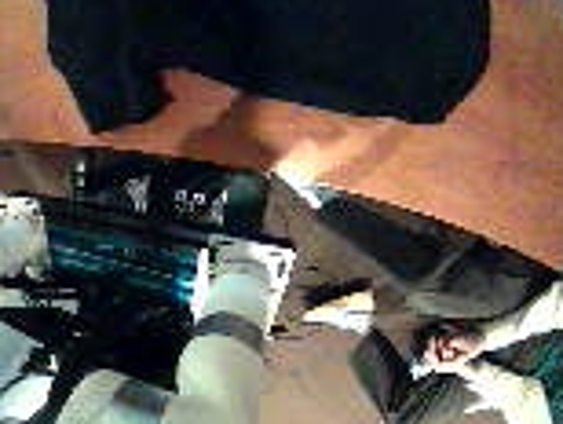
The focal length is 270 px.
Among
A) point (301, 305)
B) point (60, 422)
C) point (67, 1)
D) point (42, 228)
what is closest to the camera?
point (60, 422)

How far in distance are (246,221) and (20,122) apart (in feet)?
2.040

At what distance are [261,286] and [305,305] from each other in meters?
0.953

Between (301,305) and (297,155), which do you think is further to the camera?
(301,305)

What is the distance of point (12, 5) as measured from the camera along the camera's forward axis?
23.5cm

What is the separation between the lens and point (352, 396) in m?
1.485

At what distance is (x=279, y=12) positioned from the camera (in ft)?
0.928

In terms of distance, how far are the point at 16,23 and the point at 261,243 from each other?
1.728ft

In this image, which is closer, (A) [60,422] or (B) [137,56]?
(A) [60,422]

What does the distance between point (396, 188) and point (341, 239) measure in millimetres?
451

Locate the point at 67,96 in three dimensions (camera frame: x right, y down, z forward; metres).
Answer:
(-0.278, -0.175, 0.292)

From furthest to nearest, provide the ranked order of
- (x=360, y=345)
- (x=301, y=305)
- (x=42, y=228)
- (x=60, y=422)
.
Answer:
(x=301, y=305) → (x=360, y=345) → (x=42, y=228) → (x=60, y=422)

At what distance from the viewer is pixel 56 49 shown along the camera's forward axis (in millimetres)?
260

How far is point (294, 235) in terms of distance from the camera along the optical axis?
3.867 ft

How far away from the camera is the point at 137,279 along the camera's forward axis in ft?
1.429

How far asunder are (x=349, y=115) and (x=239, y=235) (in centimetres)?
22.4

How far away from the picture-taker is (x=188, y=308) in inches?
17.70

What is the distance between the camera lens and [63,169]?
40.72 inches

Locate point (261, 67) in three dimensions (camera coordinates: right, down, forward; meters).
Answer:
(-0.012, -0.161, 0.301)

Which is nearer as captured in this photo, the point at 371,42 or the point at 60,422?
the point at 60,422

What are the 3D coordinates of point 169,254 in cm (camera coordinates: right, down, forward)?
(-17.7, 6.8, 42.2)

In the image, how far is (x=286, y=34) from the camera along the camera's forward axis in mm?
291

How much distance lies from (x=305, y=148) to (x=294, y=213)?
826 millimetres
